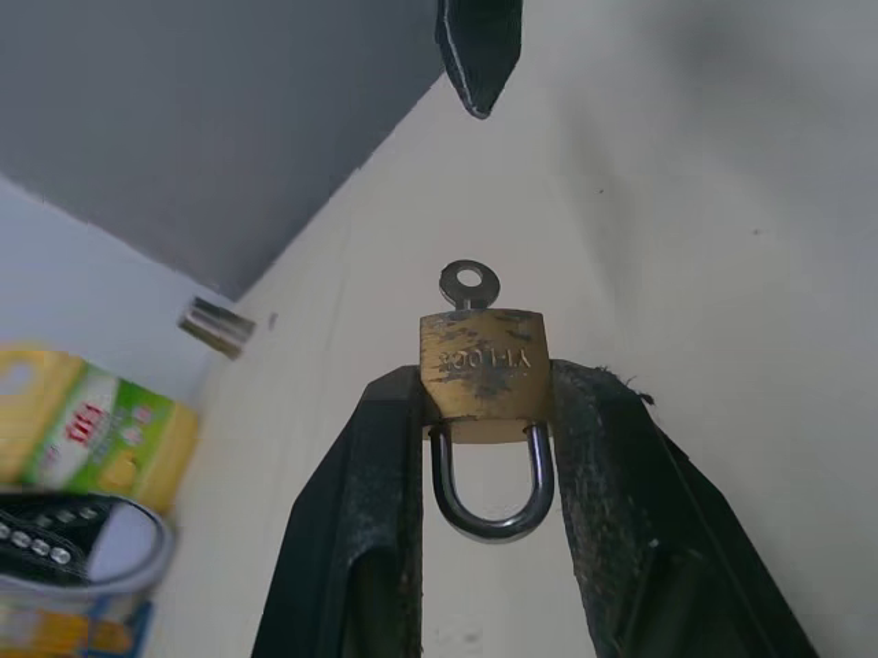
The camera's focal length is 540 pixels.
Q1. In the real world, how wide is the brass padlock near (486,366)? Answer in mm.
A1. 21mm

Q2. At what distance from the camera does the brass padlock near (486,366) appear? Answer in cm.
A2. 9.3cm

